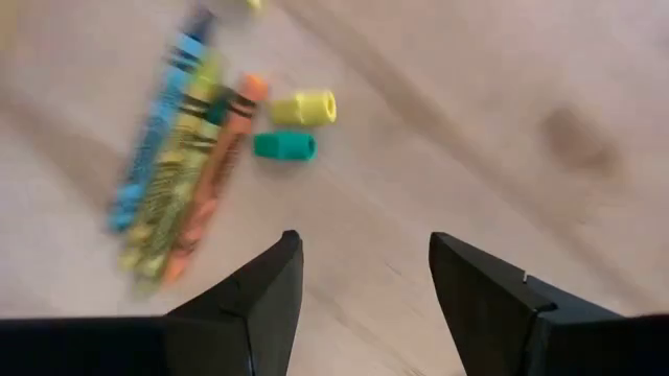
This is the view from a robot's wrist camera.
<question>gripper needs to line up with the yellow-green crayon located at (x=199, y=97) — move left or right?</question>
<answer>Left.</answer>
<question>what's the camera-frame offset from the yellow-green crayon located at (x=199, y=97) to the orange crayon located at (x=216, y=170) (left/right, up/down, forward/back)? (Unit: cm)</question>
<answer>0.5cm to the right / 2.8cm down / 0.6cm forward.</answer>
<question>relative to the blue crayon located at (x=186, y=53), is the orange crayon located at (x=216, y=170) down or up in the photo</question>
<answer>Down.</answer>
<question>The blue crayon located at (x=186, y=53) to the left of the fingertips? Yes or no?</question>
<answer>Yes.</answer>
